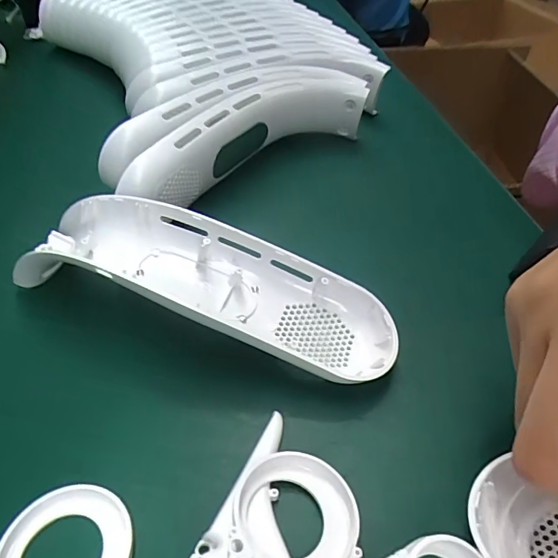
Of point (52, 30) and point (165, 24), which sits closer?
point (165, 24)

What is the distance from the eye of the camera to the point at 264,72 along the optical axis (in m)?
0.338

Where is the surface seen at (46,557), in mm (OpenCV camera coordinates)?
(-83, 99, 163)

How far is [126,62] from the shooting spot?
394mm

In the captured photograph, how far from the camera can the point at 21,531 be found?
0.165m

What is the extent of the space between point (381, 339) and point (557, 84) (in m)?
1.426

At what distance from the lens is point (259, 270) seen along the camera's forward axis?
0.750 feet

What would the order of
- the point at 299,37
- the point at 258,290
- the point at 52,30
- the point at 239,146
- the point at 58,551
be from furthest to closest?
the point at 52,30 > the point at 299,37 > the point at 239,146 > the point at 258,290 > the point at 58,551

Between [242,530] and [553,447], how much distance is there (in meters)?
0.100

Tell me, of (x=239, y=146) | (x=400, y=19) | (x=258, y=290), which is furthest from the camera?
(x=400, y=19)

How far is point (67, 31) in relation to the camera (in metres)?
0.459

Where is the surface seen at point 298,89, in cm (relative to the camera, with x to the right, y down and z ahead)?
(1.4, -13.6, 32.8)

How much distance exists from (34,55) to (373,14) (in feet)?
1.757

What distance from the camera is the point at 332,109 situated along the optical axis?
0.340m

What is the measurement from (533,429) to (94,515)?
15.5cm

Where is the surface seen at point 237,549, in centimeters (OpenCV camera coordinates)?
(-1.4, 8.8, 14.9)

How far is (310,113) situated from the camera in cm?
33.9

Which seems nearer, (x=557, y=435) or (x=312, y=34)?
(x=557, y=435)

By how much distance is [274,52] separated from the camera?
0.371 metres

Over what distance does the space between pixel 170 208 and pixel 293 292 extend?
0.074 meters

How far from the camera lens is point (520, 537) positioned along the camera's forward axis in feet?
0.527

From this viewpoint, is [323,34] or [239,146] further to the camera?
[323,34]

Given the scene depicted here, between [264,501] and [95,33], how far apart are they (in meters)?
0.441
